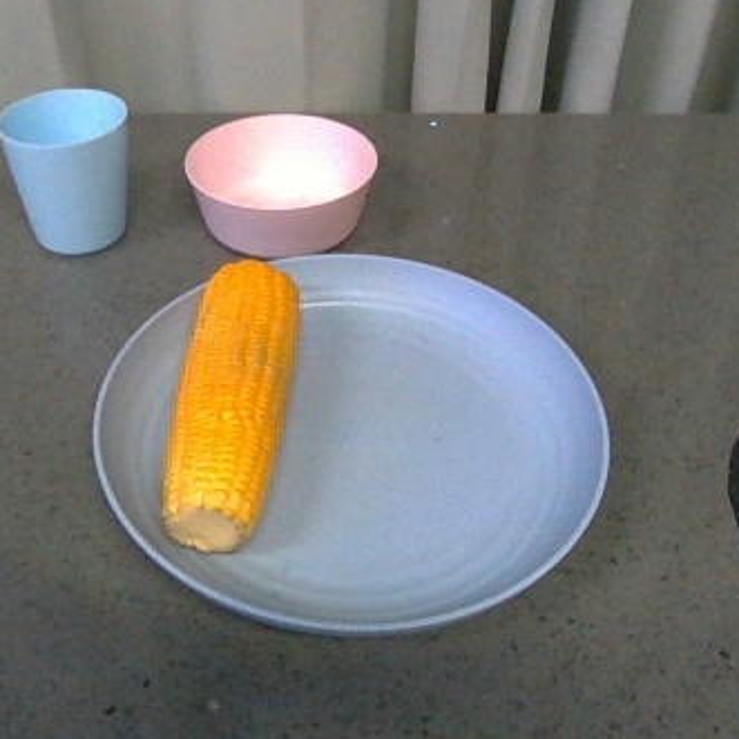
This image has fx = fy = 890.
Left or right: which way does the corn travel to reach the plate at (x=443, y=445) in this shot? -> right
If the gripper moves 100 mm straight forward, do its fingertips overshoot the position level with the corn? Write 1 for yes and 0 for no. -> 0
